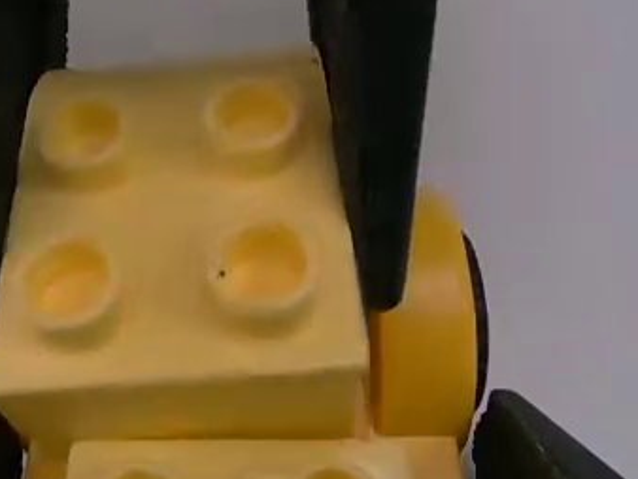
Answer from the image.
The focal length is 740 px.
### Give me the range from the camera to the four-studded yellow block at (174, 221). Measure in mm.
73 millimetres

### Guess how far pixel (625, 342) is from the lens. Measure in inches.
4.7 inches

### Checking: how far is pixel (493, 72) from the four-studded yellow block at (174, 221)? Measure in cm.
9.6 centimetres

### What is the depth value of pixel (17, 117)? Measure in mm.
76 millimetres

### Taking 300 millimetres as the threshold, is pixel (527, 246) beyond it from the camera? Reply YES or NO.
NO

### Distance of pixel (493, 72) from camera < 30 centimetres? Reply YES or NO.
YES

